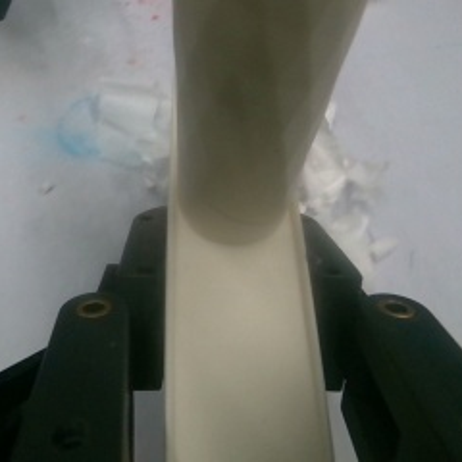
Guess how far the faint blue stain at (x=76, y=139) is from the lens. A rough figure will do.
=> About 20 centimetres.
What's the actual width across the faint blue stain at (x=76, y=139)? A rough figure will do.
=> Something like 2 centimetres.
